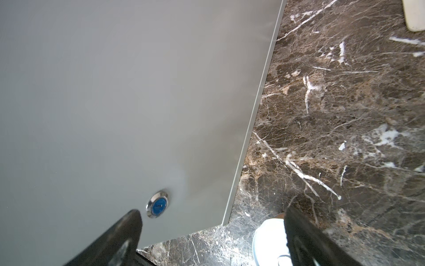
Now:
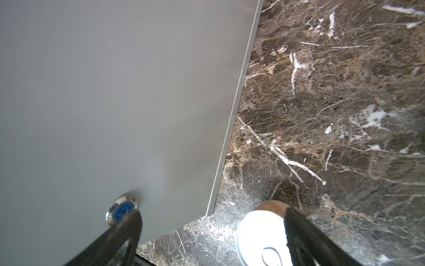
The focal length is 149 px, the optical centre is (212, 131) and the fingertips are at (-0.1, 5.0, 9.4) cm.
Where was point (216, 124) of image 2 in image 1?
[233, 136]
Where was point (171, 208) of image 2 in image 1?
[193, 211]
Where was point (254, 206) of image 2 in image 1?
[269, 217]
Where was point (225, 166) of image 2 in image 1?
[241, 178]
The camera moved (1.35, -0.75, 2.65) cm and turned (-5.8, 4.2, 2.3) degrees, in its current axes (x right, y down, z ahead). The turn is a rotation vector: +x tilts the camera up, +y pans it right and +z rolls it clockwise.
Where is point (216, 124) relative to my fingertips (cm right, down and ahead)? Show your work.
Same point in image 1: (233, 136)
Lens distortion: small
With the camera's turn undone = (233, 136) rotated by (5.8, -4.2, -2.3) degrees = (222, 120)
Parallax in x = 222 - 216 = 6 px, too small to triangulate
Depth by eye ≈ 24.2 cm
Right of the camera = (x - centre x) × depth / focal length = (216 - 212) × 24.2 / 149 = 0.6 cm
Down from the camera = (y - centre y) × depth / focal length = (124 - 131) × 24.2 / 149 = -1.1 cm
Offset = (right, down, depth) - fingertips = (0.6, -1.1, 24.2) - (-0.1, 5.0, 9.4) = (0.7, -6.1, 14.8) cm
Between the fingers? no
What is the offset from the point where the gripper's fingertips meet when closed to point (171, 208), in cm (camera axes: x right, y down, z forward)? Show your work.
Same point in image 1: (193, 211)
Lens distortion: small
With the camera's turn undone = (193, 211) rotated by (5.8, -4.2, -2.3) degrees = (186, 194)
Parallax in x = 186 - 171 = 15 px
Pixels from centre = 186 - 212 = -26 px
Depth = (focal length × move right - pixels from centre × move ahead) / parallax = (149 × 1.35 - (-26) × 2.65) / 15 = (201.15 - (-68.9)) / 15 = 270.05 / 15 = 18.0 cm
Right of the camera ≈ -5.0 cm
Down from the camera ≈ 8.7 cm
Offset = (right, down, depth) - fingertips = (-5.0, 8.7, 18.0) - (-0.1, 5.0, 9.4) = (-4.9, 3.7, 8.6) cm
Between the fingers? no
